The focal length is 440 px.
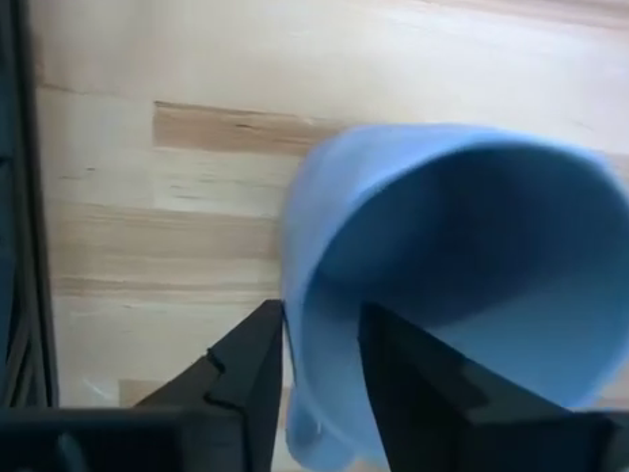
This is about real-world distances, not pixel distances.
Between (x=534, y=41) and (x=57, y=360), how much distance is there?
25.8cm

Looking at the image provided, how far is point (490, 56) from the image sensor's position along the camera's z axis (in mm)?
188

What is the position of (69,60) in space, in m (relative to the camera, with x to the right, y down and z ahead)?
(-0.094, -0.067, 0.162)

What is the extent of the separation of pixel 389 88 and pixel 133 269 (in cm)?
13.7

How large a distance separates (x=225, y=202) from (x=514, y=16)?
0.141 metres

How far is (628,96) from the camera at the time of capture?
20.4cm

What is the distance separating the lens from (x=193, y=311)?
206 millimetres

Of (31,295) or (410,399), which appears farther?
(31,295)

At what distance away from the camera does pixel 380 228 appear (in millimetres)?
183

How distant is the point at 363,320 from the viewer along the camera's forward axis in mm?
100

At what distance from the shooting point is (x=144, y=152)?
0.178 m

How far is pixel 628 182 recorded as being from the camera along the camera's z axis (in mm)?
220

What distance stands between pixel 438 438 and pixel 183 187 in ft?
0.490

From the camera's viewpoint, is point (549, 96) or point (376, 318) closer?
point (376, 318)

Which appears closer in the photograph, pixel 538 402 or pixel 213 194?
pixel 538 402

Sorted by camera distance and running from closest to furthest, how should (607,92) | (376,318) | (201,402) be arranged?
(201,402) → (376,318) → (607,92)

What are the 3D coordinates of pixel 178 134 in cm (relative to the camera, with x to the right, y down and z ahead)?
(-5.6, -4.2, 17.8)

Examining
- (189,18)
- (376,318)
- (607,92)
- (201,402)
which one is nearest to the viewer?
(201,402)

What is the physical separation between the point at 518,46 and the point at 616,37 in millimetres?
43

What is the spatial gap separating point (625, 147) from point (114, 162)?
0.754 feet

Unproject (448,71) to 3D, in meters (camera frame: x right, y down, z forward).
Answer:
(0.055, -0.068, 0.187)

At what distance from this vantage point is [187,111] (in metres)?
0.176

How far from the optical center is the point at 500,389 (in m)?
0.066
